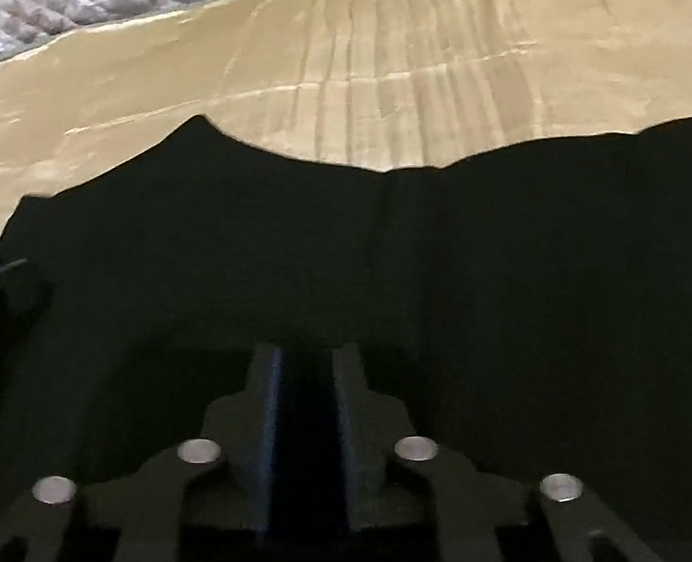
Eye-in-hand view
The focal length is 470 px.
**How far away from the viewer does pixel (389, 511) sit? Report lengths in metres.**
Roughly 0.070 metres

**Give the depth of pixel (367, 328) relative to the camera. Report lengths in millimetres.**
Roughly 138 millimetres

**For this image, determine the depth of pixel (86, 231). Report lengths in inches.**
Roughly 7.3 inches

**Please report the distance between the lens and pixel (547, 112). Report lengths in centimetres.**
Roughly 18.3 centimetres

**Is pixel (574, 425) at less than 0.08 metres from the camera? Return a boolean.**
False

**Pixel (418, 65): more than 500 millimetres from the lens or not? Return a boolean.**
False

